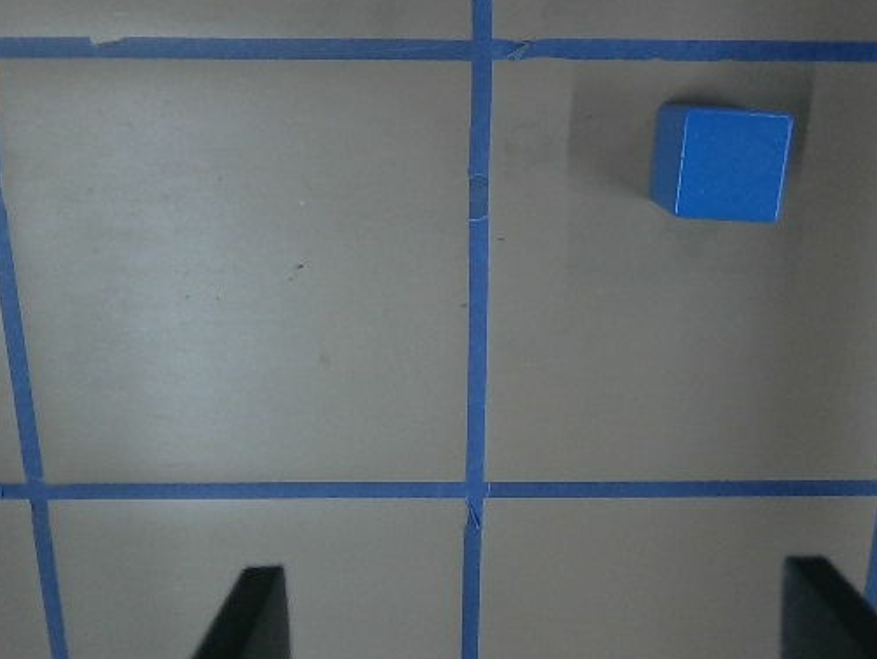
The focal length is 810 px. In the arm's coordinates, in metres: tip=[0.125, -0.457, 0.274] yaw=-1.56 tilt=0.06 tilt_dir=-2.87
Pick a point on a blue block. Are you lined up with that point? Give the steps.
Blue block: at (720, 162)
Spot straight below the gripper: (483, 304)
Gap right in the image: about 0.108 m
Gap up in the image: about 0.073 m
Image right, in the arm's axes = (cos(yaw), sin(yaw)) = (cos(-1.56), sin(-1.56)) = (0.011, -1.000)
Image up, in the arm's axes = (-sin(yaw), cos(yaw)) = (1.000, 0.011)
Move = gap right * image right + gap up * image up = 0.108 * (0.011, -1.000) + 0.073 * (1.000, 0.011) = (0.074, -0.107) m
Goal = tip + move = (0.125, -0.457) + (0.074, -0.107) = (0.199, -0.564) m
Length of the move = sqrt(0.074^2 + (-0.107)^2) = 0.130 m
Lined up (within 0.02 m)? 0.130 >= 0.02, so no
